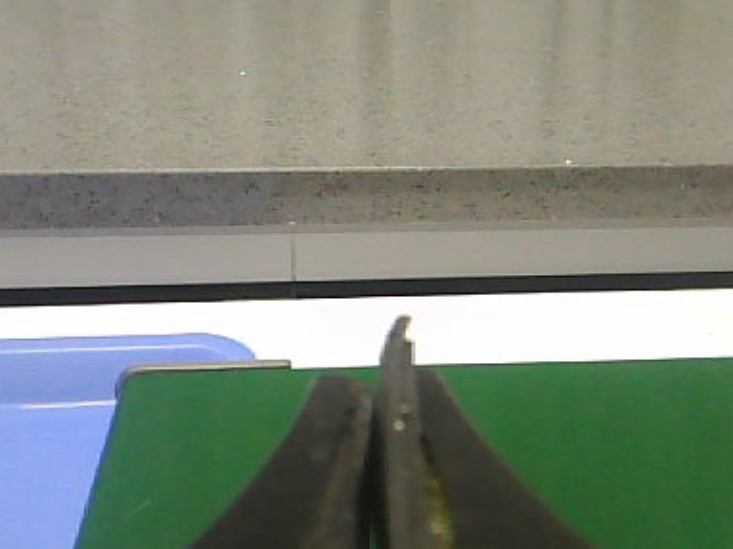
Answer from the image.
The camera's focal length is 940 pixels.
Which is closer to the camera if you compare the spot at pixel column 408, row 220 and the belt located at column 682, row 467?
belt located at column 682, row 467

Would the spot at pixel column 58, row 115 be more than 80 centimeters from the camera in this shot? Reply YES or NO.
NO.

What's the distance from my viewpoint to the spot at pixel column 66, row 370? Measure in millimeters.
507

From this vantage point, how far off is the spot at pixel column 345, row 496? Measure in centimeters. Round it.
8

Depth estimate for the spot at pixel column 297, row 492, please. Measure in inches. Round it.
3

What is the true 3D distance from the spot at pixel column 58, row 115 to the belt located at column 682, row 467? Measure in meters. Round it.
0.46

